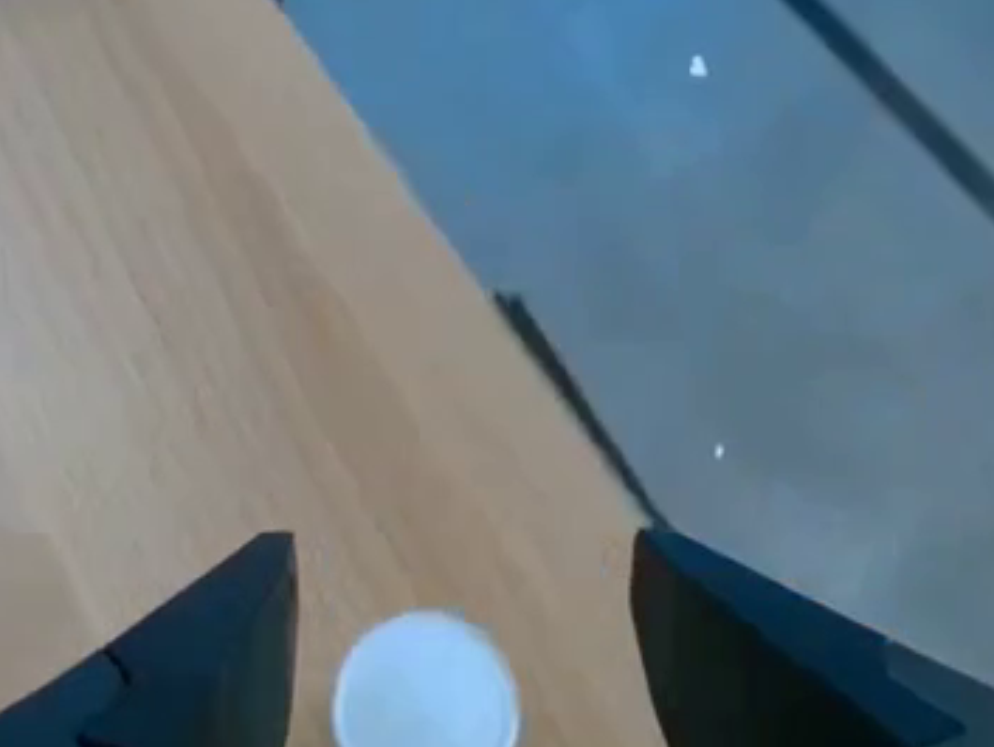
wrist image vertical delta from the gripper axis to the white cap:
down: 28 mm
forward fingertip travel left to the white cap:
9 mm
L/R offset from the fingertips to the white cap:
left: 6 mm
